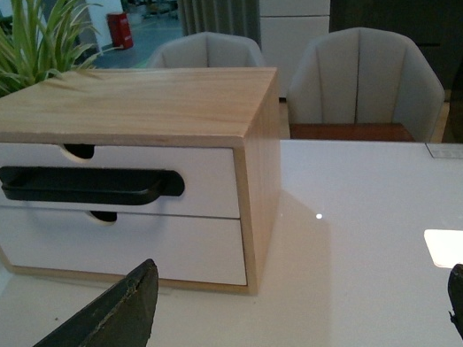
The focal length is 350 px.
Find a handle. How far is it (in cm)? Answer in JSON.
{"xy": [88, 185], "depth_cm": 34.3}
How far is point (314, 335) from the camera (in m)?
0.396
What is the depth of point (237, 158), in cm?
33.0
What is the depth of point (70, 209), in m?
0.388
